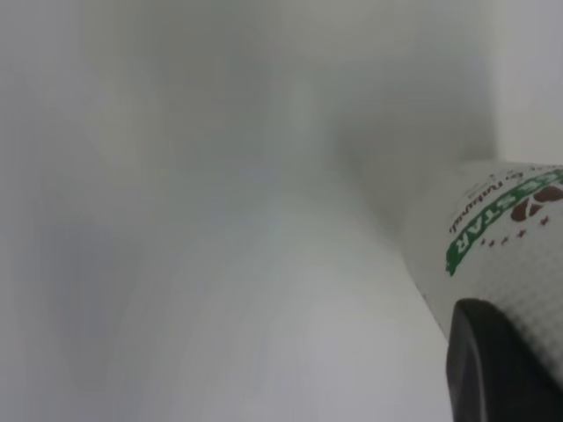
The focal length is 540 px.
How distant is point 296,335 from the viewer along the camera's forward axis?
0.23 metres

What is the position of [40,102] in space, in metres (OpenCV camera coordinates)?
(-0.089, -0.042, 0.197)

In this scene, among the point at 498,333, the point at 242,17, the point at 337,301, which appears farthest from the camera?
the point at 337,301

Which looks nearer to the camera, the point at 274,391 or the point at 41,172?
the point at 41,172

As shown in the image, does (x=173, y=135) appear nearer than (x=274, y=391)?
Yes

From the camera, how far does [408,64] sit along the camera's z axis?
210 mm

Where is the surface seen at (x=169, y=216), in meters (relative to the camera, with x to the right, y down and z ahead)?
(-0.046, 0.000, 0.212)

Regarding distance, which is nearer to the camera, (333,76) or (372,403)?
(333,76)

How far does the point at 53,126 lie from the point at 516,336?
170mm

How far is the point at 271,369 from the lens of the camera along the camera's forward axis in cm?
23.3

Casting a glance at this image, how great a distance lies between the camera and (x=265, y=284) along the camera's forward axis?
8.80 inches

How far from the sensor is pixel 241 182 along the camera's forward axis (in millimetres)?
212

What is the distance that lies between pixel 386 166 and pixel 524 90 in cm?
6.3

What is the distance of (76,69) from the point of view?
0.643 feet

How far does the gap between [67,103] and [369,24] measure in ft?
0.38

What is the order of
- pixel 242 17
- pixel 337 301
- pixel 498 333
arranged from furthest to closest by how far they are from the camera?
1. pixel 337 301
2. pixel 242 17
3. pixel 498 333

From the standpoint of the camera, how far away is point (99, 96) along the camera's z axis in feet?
0.65

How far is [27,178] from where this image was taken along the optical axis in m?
0.20

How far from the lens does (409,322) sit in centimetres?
23.6

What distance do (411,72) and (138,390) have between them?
6.73 inches

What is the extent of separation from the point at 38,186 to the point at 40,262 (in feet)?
0.10

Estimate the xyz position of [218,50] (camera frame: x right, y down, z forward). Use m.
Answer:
(-0.026, -0.062, 0.200)

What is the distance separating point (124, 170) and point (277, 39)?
76 millimetres
